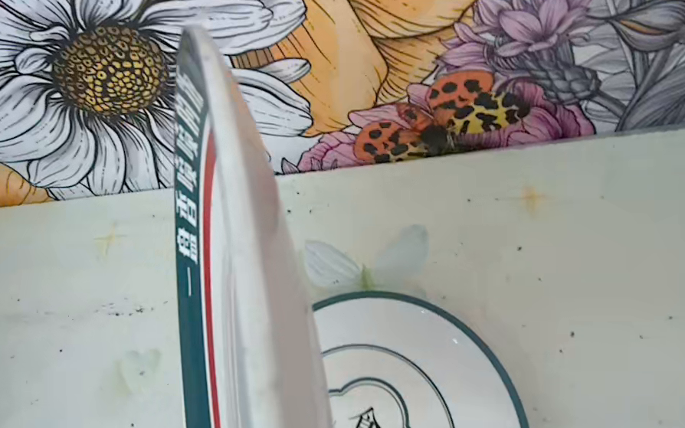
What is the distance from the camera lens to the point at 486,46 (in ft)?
1.295

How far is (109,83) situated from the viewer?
1.363ft

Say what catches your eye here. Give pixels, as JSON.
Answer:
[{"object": "teal-rimmed white plate", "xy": [237, 305]}]

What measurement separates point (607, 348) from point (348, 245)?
0.634ft

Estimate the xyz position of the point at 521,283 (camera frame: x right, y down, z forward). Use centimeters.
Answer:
(12.8, 4.7, 37.8)

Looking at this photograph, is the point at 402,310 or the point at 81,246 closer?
the point at 402,310

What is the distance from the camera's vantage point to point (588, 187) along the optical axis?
16.24 inches

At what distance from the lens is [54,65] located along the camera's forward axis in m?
0.403

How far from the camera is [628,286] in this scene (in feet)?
1.191

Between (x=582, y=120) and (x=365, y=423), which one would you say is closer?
(x=365, y=423)

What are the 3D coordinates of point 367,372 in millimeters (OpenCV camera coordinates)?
(15, 93, 329)

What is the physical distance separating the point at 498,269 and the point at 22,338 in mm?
395

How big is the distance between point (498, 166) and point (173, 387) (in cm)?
30.7

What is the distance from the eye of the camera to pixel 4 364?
0.421 m

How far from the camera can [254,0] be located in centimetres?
36.2

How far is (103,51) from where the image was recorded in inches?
15.48

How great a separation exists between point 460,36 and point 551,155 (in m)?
0.127

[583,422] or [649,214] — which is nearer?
[583,422]
